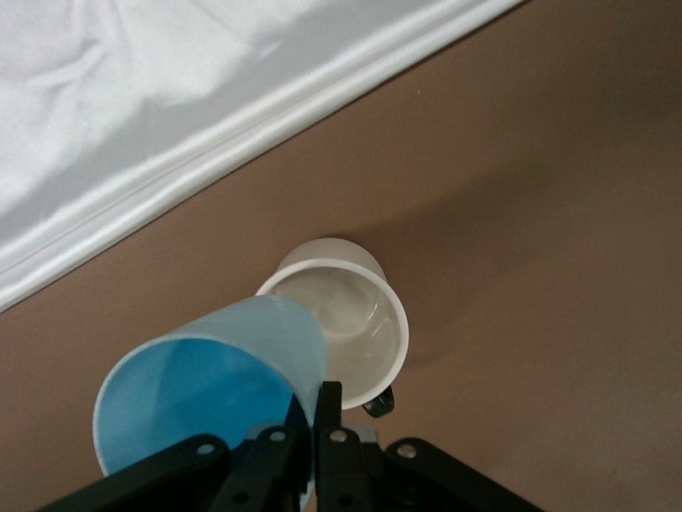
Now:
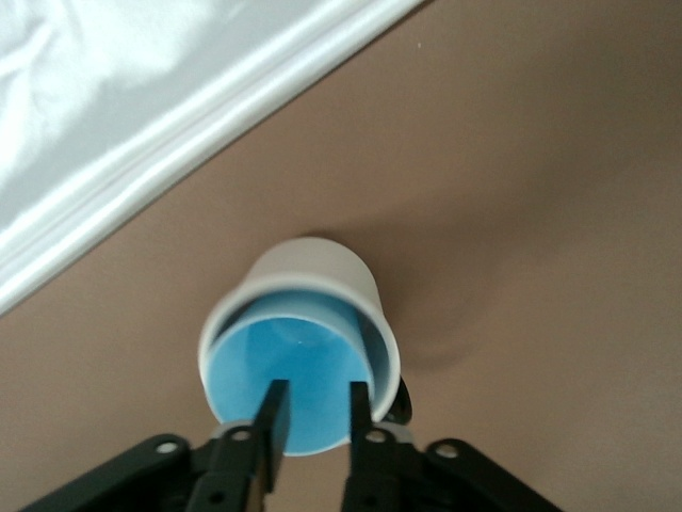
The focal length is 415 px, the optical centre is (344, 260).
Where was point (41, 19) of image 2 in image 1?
[94, 41]
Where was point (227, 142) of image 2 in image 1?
[252, 158]
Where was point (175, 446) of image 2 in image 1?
on the gripper
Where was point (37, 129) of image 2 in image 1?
[80, 135]
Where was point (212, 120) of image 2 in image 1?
[242, 139]
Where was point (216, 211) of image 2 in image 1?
[236, 216]
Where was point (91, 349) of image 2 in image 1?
[108, 333]
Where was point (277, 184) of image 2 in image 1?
[292, 196]
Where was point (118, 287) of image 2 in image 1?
[140, 278]
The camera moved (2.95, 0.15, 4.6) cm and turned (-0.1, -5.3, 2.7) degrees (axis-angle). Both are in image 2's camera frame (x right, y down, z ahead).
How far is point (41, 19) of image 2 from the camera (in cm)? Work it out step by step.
Same point in image 1: (94, 41)
Lens distortion: small
Without the rotation = (94, 41) rotated by (0.1, 5.3, -2.7) degrees = (134, 62)
Parallax in x = 134 - 41 = 93 px
Pixels from centre = 134 - 344 = -210 px
Depth = (focal length * move right - pixels from centre * move ahead) / parallax = (415 * 2.95 - (-210) * 4.6) / 93 = (1224.25 - (-966)) / 93 = 2190.25 / 93 = 23.6 cm
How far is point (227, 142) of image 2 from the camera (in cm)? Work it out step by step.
Same point in image 1: (252, 158)
Lens distortion: small
Without the rotation = (252, 158) rotated by (0.1, 5.3, -2.7) degrees = (287, 162)
Parallax in x = 287 - 227 = 60 px
Pixels from centre = 287 - 344 = -57 px
Depth = (focal length * move right - pixels from centre * move ahead) / parallax = (415 * 2.95 - (-57) * 4.6) / 60 = (1224.25 - (-262.2)) / 60 = 1486.45 / 60 = 24.8 cm
